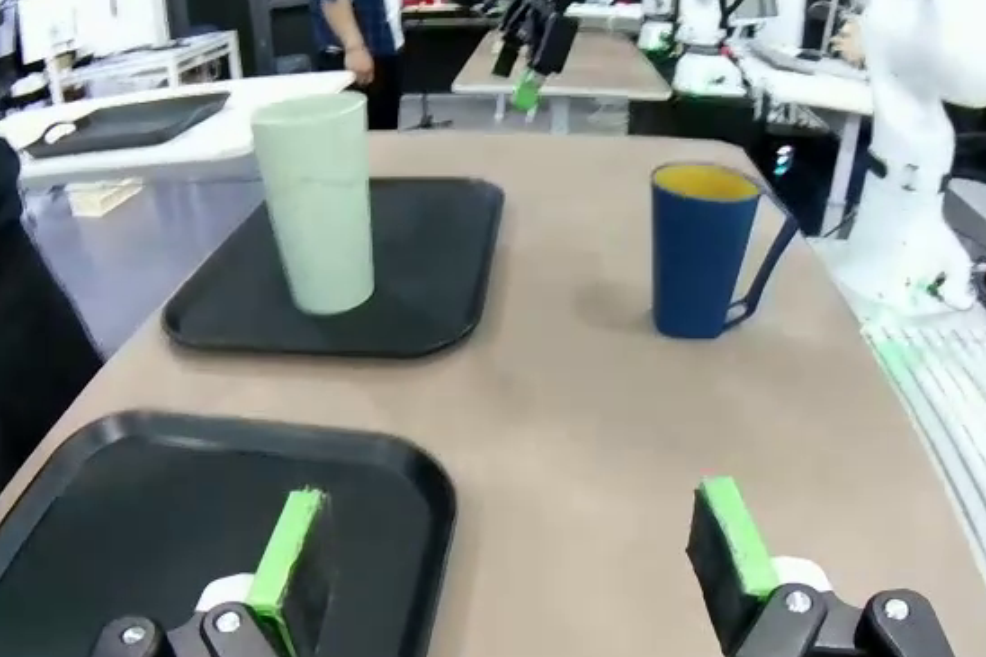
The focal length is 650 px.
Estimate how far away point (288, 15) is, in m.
4.65
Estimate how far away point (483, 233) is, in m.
0.63
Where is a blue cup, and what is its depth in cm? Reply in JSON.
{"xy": [702, 202], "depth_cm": 40.7}
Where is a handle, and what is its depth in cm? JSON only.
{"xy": [751, 301], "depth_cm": 48.6}
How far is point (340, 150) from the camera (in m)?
0.44
